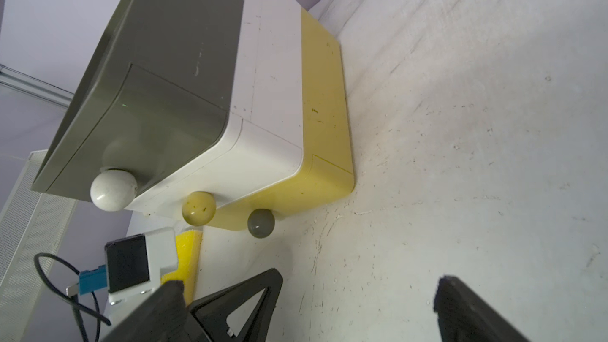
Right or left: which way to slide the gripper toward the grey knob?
left

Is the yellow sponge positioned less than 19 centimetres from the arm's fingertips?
no

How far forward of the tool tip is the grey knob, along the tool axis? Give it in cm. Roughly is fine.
roughly 16 centimetres

